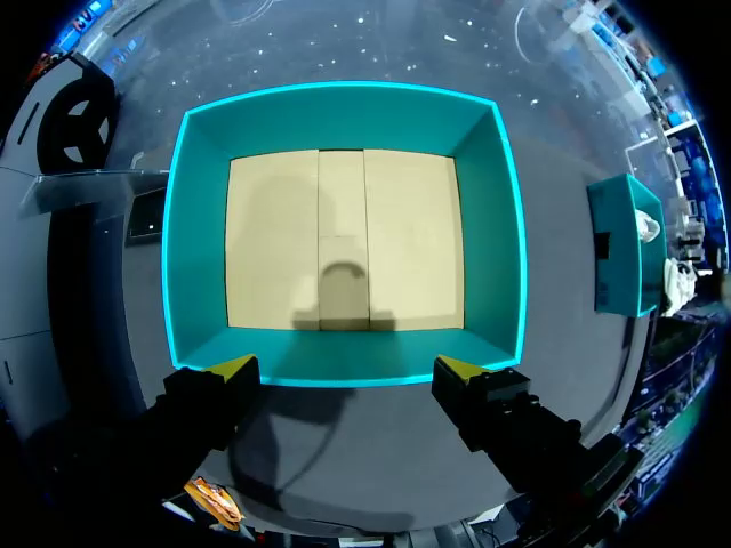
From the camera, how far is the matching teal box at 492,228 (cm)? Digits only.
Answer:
25.4
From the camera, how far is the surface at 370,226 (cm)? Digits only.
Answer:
33.1
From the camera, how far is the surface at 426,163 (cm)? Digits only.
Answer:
33.2
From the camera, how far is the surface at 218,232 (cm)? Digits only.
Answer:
30.7
